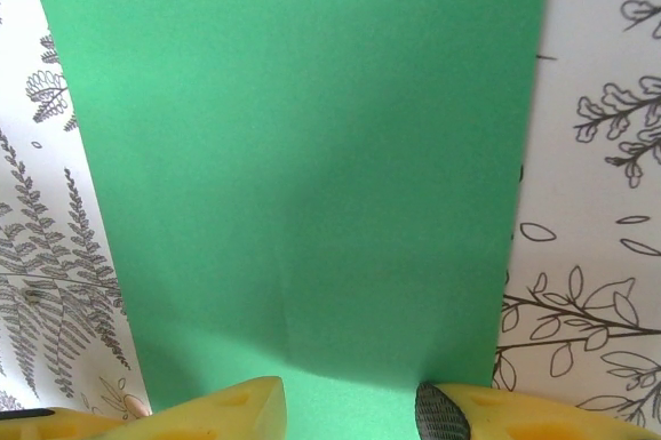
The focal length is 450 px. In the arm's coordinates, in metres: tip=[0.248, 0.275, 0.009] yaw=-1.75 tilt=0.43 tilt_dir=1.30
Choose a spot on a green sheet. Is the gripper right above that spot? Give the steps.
Green sheet: pixel (303, 120)
Where the gripper would land: (368, 387)
Error right in the picture ~ -0.011 m
Error up in the picture ~ 0.056 m
Picture right, in the arm's axes = (cos(yaw), sin(yaw)) = (cos(-1.75), sin(-1.75)) = (-0.178, -0.984)
Picture up, in the arm's axes = (-sin(yaw), cos(yaw)) = (0.984, -0.178)
Move = error right * picture right + error up * picture up = -0.011 * (-0.178, -0.984) + 0.056 * (0.984, -0.178) = (0.057, 0.001) m
Target = tip + move = (0.248, 0.275) + (0.057, 0.001) = (0.305, 0.276) m
Length of the move = sqrt(0.057**2 + 0.001**2) = 0.057 m
Lined up (within 0.02 m)? 0.057 >= 0.02, so no
